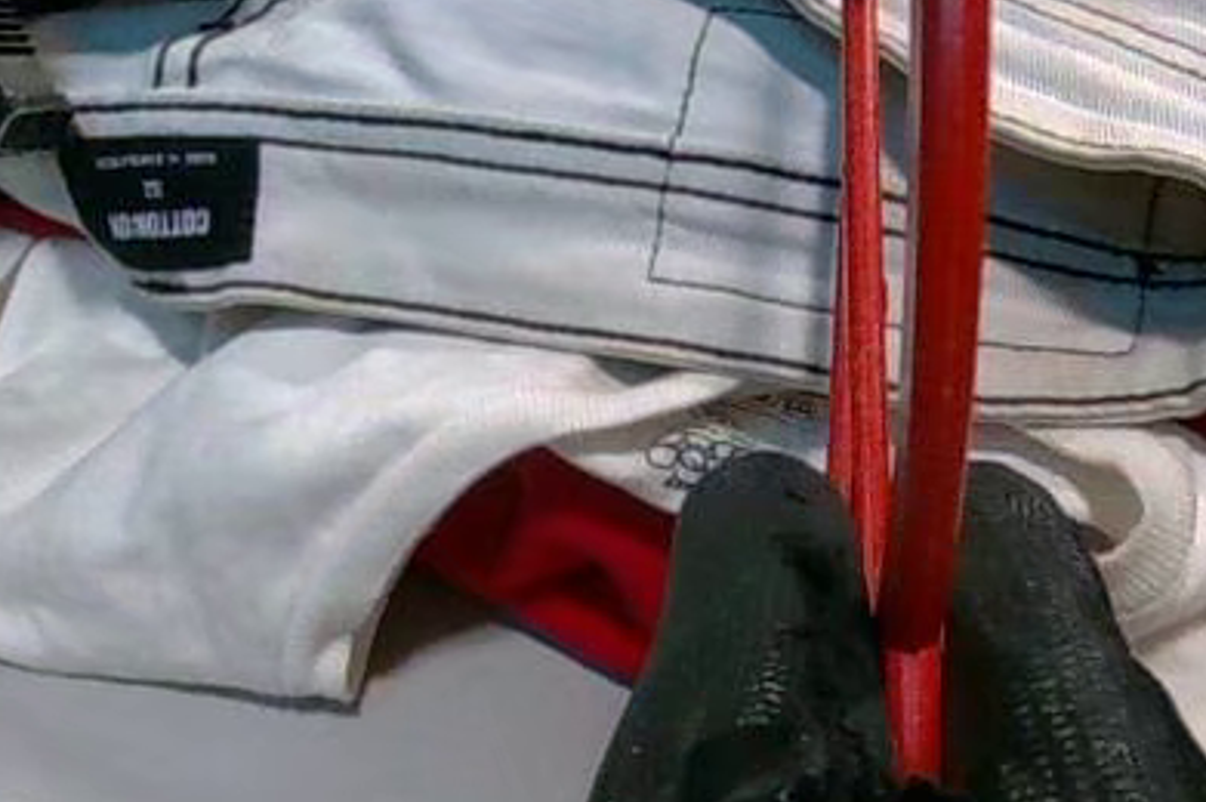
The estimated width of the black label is 0.023 m.
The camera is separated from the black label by 0.217 m.
